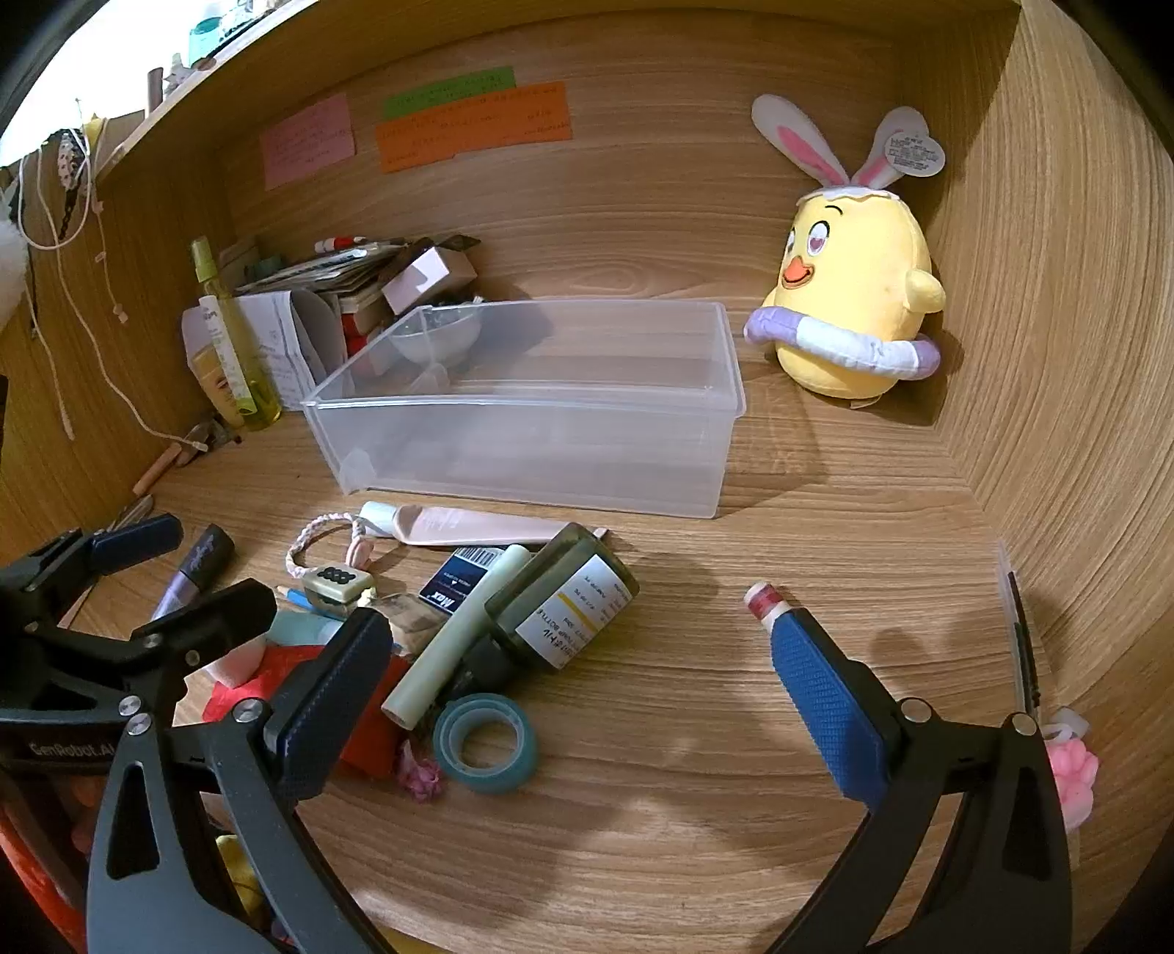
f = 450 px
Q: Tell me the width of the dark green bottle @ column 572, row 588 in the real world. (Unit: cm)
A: I'd say 3.9 cm.
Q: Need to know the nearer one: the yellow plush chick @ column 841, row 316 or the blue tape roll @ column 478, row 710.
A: The blue tape roll, it seems.
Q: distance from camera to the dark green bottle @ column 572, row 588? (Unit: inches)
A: 6.5 in, roughly.
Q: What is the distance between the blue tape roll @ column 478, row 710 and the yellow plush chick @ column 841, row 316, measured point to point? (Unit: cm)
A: ~31.4 cm
